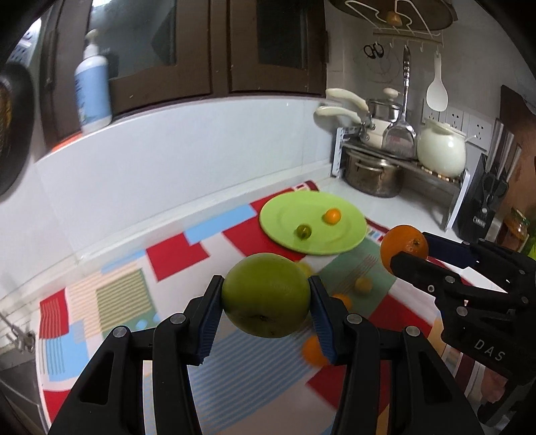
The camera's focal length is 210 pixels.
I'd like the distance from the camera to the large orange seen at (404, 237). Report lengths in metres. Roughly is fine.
It's roughly 0.13 metres from the lens.
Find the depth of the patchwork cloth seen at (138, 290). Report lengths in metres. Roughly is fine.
0.28 metres from the camera.
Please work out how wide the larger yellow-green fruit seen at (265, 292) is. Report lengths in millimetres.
Somewhere near 45 millimetres.
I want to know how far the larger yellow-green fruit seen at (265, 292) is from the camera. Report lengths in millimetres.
Depth: 92 millimetres.
